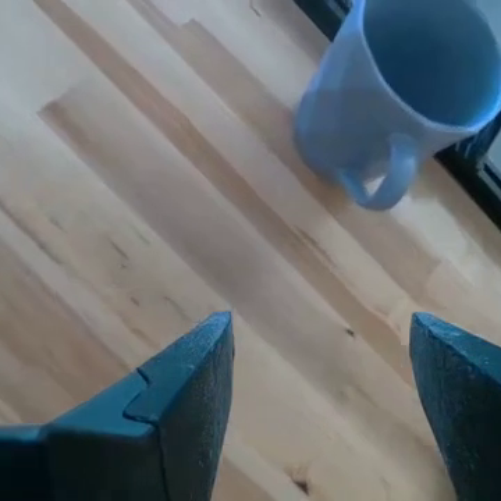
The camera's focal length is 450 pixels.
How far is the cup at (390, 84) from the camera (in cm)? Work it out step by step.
Real size ≈ 7.4 cm
Endpoints: (341, 28), (444, 146)
Size in pixels = √((444 − 341)² + (146 − 28)²) = 157 px
Distance from the camera = focal length × real size ÷ size in pixels = 450 × 7.4 ÷ 157 = 21.2 cm
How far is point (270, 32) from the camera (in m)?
0.299
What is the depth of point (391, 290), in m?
0.292
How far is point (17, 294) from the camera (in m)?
0.214
